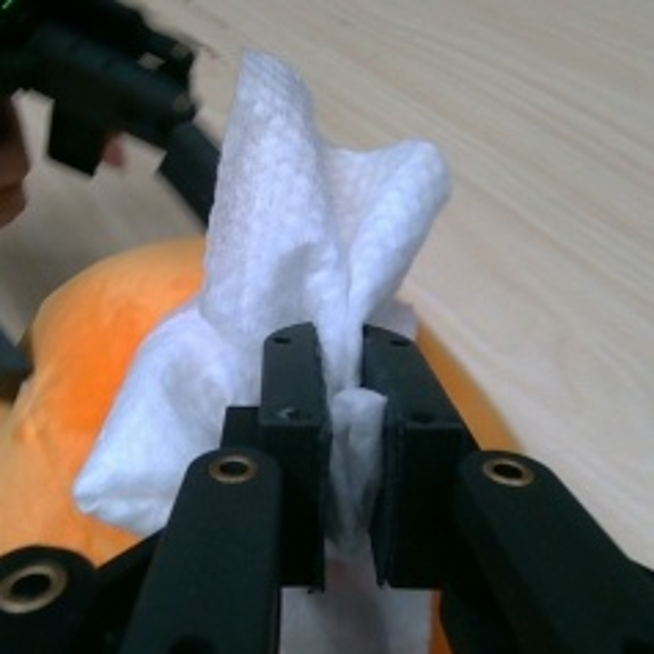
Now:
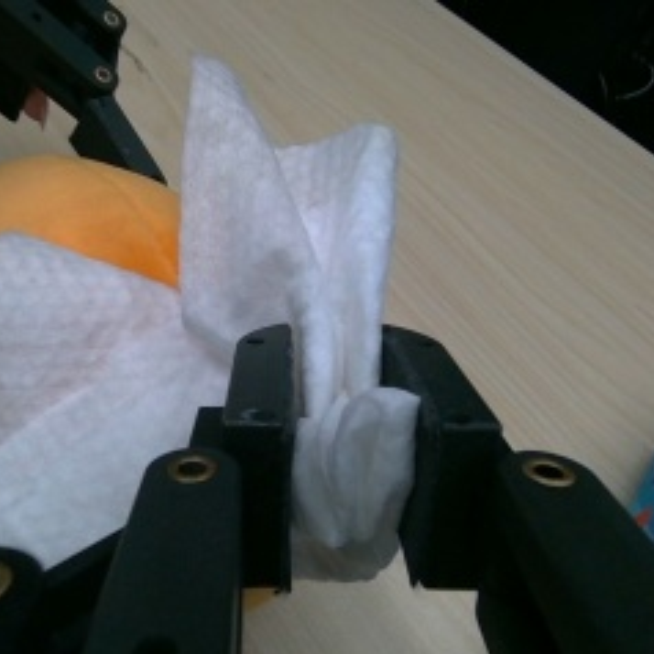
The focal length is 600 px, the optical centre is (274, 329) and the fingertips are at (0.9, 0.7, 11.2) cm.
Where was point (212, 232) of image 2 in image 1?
[245, 222]
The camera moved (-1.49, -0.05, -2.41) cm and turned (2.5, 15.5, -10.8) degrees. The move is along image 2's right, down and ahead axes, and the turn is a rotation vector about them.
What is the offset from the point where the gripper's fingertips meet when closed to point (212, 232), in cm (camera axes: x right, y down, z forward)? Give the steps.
In image 1: (245, 222)
Lens distortion: small
Without the rotation = (245, 222) rotated by (-2.5, -15.5, 10.8) degrees = (97, 225)
Shift in x = 97 - 212 = -115 px
Pixels from centre = 97 - 274 = -177 px
Depth = (focal length * move right - pixels from centre * move ahead) / shift = (600 * (-1.49) - (-177) * (-2.41)) / (-115) = (-894 - 426.57) / (-115) = -1320.57 / (-115) = 11.5 cm
Right of the camera = (x - centre x) * depth / focal length = (212 - 274) * 11.5 / 600 = -1.2 cm
Down from the camera = (y - centre y) * depth / focal length = (232 - 329) * 11.5 / 600 = -1.9 cm
Offset = (right, down, depth) - fingertips = (-1.2, -1.9, 11.5) - (0.9, 0.7, 11.2) = (-2.1, -2.6, 0.3) cm
Is that point where the fingertips would close? no
